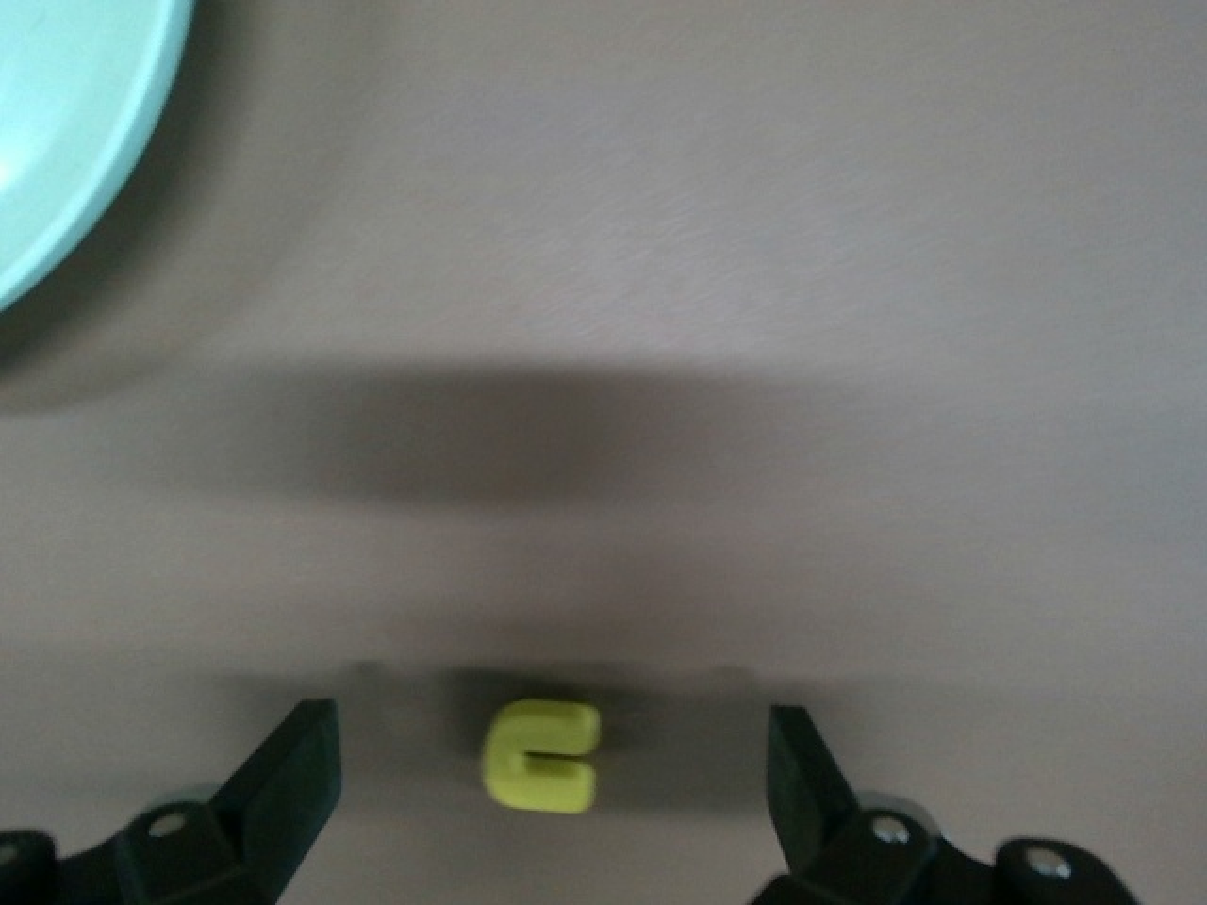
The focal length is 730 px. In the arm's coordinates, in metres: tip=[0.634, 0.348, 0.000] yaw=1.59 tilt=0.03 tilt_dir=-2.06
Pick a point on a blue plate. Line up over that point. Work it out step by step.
Blue plate: pixel (85, 65)
Where the gripper would land: (560, 721)
Error right in the picture: about -0.092 m
Error up in the picture: about 0.141 m
Picture right, in the arm's axes = (cos(yaw), sin(yaw)) = (cos(1.59), sin(1.59)) = (-0.019, 1.000)
Picture up, in the arm's axes = (-sin(yaw), cos(yaw)) = (-1.000, -0.019)
Move = error right * picture right + error up * picture up = -0.092 * (-0.019, 1.000) + 0.141 * (-1.000, -0.019) = (-0.139, -0.095) m
New position = tip + move = (0.634, 0.348) + (-0.139, -0.095) = (0.495, 0.253) m
Length of the move = sqrt((-0.139)^2 + (-0.095)^2) = 0.168 m
Lined up before moving (within 0.02 m)? 0.168 >= 0.02, so no
